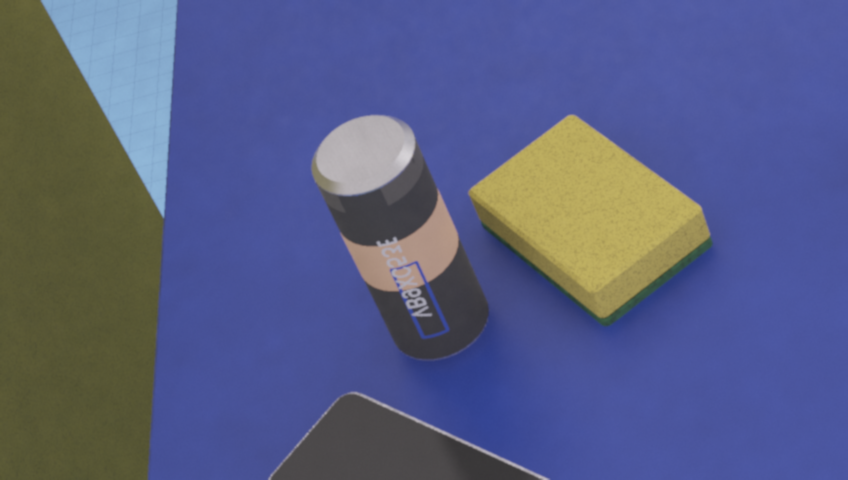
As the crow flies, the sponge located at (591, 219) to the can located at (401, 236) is 11 cm.
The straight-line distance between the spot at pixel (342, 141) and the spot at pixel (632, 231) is 16 cm.
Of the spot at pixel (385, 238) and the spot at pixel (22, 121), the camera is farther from the spot at pixel (22, 121).
